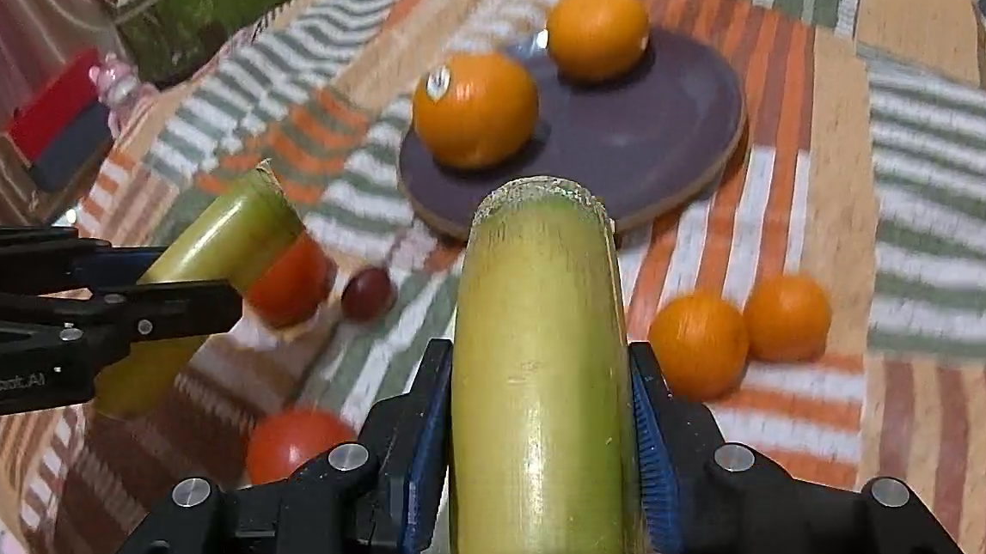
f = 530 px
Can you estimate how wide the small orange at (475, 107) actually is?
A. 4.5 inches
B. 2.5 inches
B. 2.5 inches
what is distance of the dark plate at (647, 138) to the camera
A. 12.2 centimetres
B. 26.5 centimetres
B. 26.5 centimetres
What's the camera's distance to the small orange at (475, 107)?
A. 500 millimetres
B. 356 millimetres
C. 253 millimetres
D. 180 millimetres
C. 253 millimetres
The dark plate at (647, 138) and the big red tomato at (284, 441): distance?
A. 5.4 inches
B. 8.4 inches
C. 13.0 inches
B. 8.4 inches
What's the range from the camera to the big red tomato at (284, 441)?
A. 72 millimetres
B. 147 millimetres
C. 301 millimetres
B. 147 millimetres
